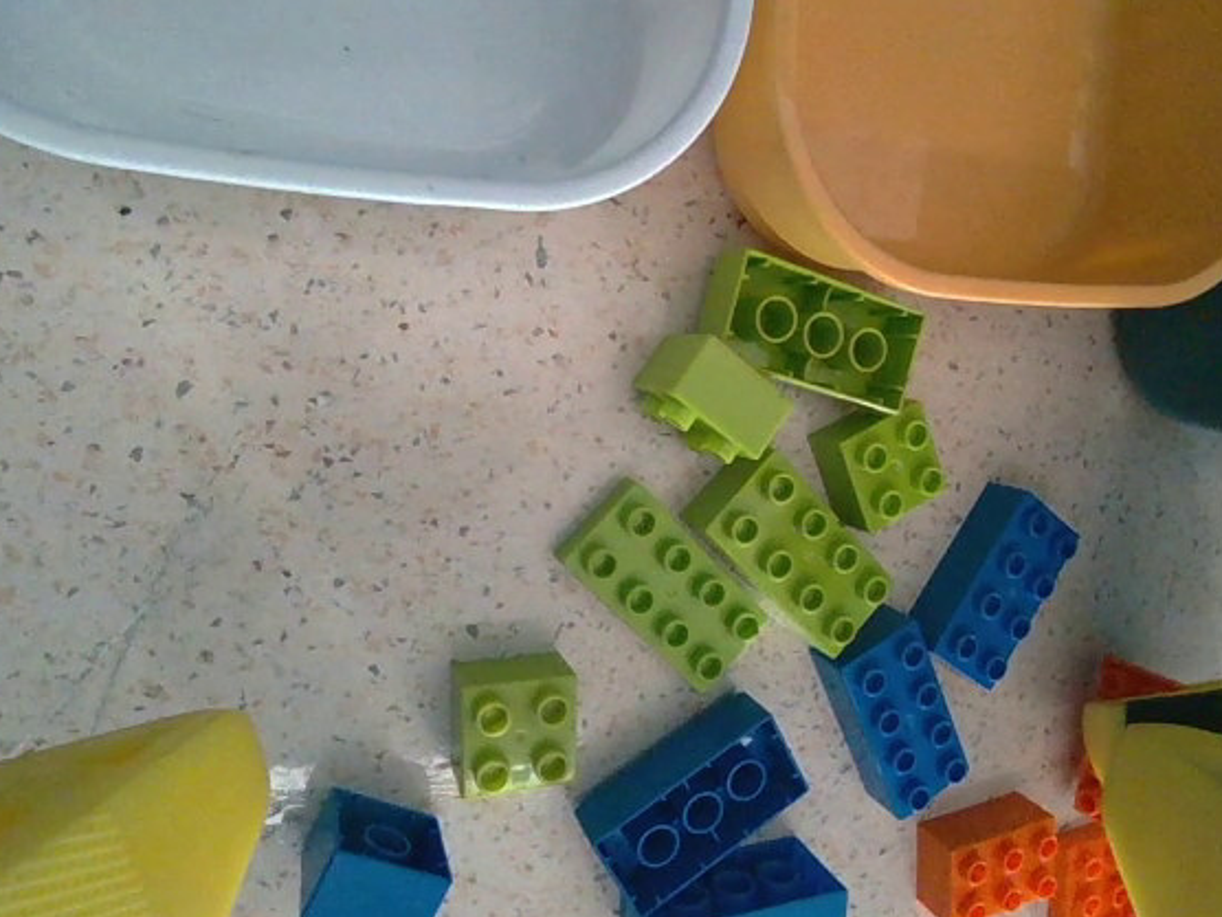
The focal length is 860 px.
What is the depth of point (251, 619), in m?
0.218
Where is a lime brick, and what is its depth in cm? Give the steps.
Location: (634, 555)
Edge pixels: (626, 625), (702, 546)
Size in pixels = sqrt((702 - 626)^2 + (625 - 546)^2) = 110 px
Real size: about 3.2 cm
Distance = focal length * real size / size in pixels = 860 * 3.2 / 110 = 25.0 cm
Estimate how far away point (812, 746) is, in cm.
29.0
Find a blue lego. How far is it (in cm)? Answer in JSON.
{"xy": [374, 869], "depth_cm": 20.6}
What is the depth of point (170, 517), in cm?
20.8
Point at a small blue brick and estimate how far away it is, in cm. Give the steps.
Location: (702, 790)
Edge pixels: (605, 861), (781, 737)
Size in pixels = sqrt((781 - 605)^2 + (861 - 737)^2) = 215 px
Real size: about 6.3 cm
Distance = focal length * real size / size in pixels = 860 * 6.3 / 215 = 25.2 cm
